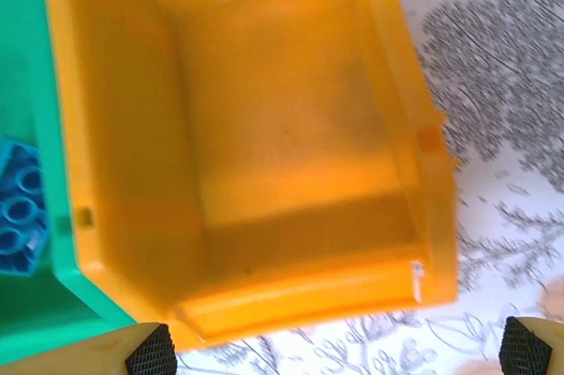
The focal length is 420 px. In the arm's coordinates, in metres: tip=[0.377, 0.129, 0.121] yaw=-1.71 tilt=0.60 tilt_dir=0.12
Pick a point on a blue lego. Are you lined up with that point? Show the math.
Blue lego: pixel (15, 205)
Going straight down, the gripper lands at: (366, 298)
Offset right in the picture ≈ -0.169 m
Offset up in the picture ≈ 0.040 m
Picture right, in the arm's axes = (cos(yaw), sin(yaw)) = (cos(-1.71), sin(-1.71)) = (-0.139, -0.990)
Picture up, in the arm's axes = (-sin(yaw), cos(yaw)) = (0.990, -0.139)
Move = offset right * picture right + offset up * picture up = -0.169 * (-0.139, -0.990) + 0.040 * (0.990, -0.139) = (0.063, 0.162) m
Target = tip + move = (0.377, 0.129) + (0.063, 0.162) = (0.440, 0.291) m
Length of the move = sqrt(0.063^2 + 0.162^2) = 0.174 m
Lined up (within 0.02 m)? 0.174 >= 0.02, so no
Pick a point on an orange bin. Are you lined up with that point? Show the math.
Orange bin: pixel (261, 164)
Going straight down, the gripper lands at: (366, 298)
Offset right in the picture ≈ -0.054 m
Offset up in the picture ≈ 0.059 m
Picture right, in the arm's axes = (cos(yaw), sin(yaw)) = (cos(-1.71), sin(-1.71)) = (-0.139, -0.990)
Picture up, in the arm's axes = (-sin(yaw), cos(yaw)) = (0.990, -0.139)
Move = offset right * picture right + offset up * picture up = -0.054 * (-0.139, -0.990) + 0.059 * (0.990, -0.139) = (0.066, 0.045) m
Target = tip + move = (0.377, 0.129) + (0.066, 0.045) = (0.443, 0.174) m
Length of the move = sqrt(0.066^2 + 0.045^2) = 0.080 m
Lined up (within 0.02 m)? 0.080 >= 0.02, so no
